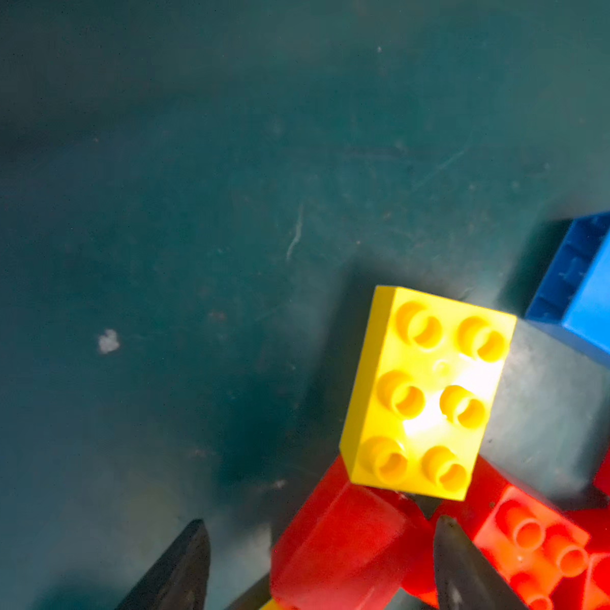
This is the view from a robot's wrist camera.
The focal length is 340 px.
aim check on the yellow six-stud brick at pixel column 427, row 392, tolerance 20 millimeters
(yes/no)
No.
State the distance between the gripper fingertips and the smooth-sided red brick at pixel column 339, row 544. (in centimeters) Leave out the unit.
0.9
